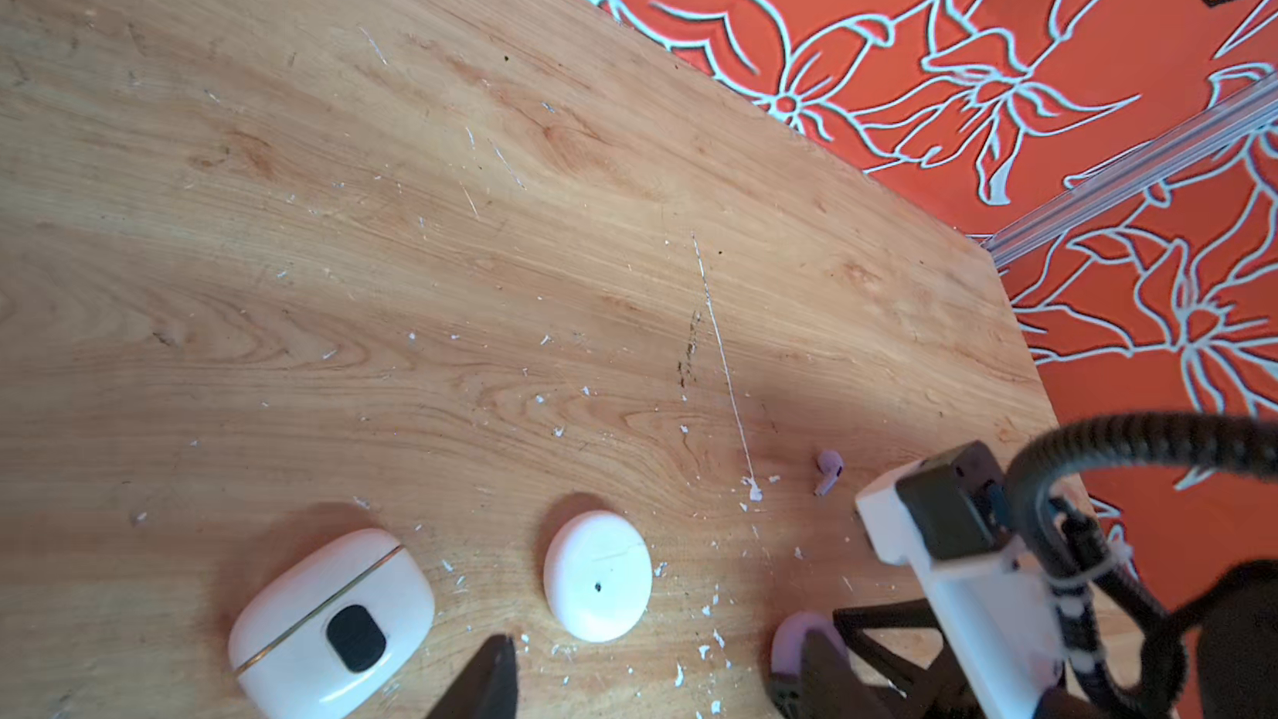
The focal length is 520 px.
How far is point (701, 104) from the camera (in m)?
0.457
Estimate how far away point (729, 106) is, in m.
0.482
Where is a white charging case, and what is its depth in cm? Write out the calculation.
Location: (334, 625)
Endpoints: (285, 573), (379, 686)
Apparent size = √((379 − 285)² + (686 − 573)²) = 147 px
Real size ≈ 4.5 cm
Depth = focal length × real size / apparent size = 520 × 4.5 / 147 = 15.9 cm
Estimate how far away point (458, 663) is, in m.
0.197
